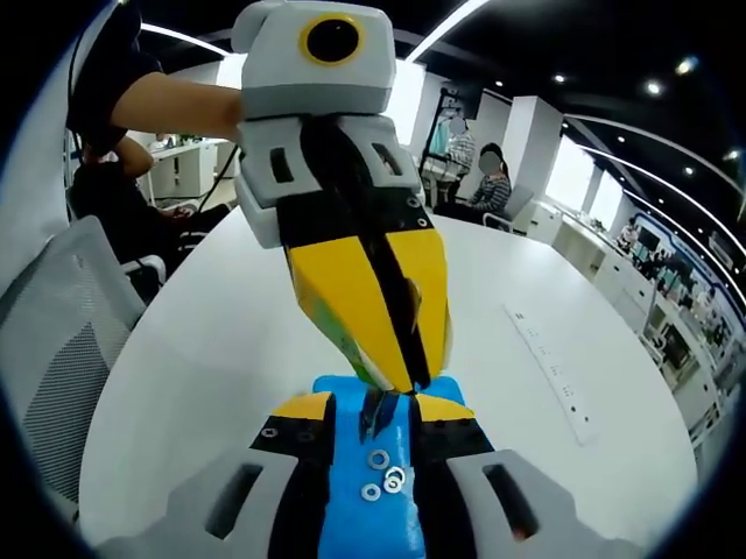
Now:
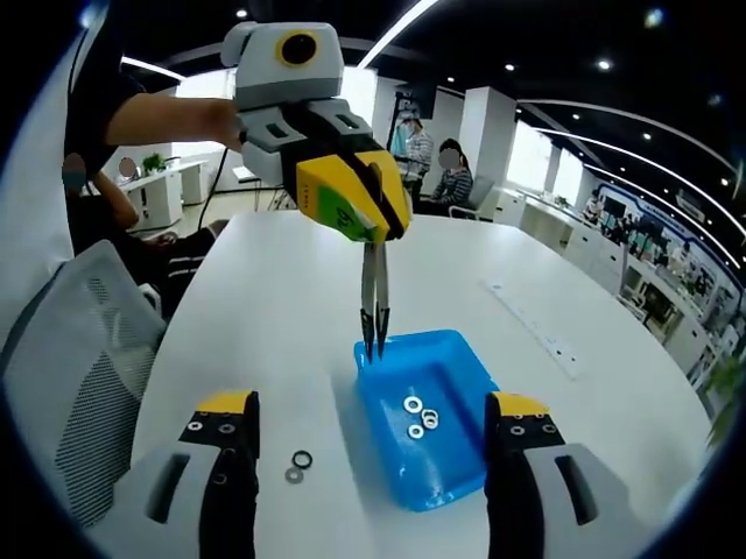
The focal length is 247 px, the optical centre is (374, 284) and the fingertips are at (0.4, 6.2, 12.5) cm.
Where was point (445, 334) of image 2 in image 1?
[441, 381]
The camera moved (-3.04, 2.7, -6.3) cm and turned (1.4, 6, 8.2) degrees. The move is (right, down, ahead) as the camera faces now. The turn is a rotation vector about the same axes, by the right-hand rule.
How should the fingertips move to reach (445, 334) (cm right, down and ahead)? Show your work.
In image 1: (441, 381)
Lens distortion: too large to triangulate
Depth ≈ 26.5 cm
Right of the camera ≈ 8.0 cm
Down from the camera ≈ 5.6 cm
From the fingertips = (right, down, depth) − fingertips = (8.0, 5.6, 26.5) − (0.4, 6.2, 12.5) = (7.6, -0.6, 14.0) cm
Between the fingers? no
